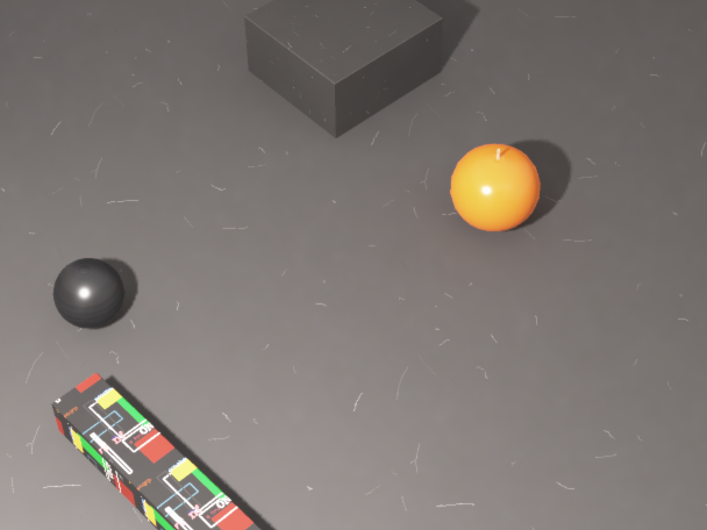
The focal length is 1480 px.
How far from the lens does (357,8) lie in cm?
135.5

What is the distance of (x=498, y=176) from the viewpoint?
1216 mm

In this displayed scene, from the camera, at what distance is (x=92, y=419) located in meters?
1.09

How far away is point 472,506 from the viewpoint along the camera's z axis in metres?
1.09

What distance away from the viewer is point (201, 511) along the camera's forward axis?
1.04 m

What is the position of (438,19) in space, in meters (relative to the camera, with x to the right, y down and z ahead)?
(0.077, -0.222, 1.344)

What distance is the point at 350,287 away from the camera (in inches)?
48.20

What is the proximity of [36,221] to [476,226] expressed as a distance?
377 mm

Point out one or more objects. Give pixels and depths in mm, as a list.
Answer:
- ball (88, 293): 1157 mm
- box (161, 482): 1058 mm

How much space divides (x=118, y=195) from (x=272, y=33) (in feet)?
0.67

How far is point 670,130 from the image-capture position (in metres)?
1.34

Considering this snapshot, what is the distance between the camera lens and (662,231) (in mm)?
1263

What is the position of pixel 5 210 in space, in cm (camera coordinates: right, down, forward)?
(-30.3, -4.7, 128.4)
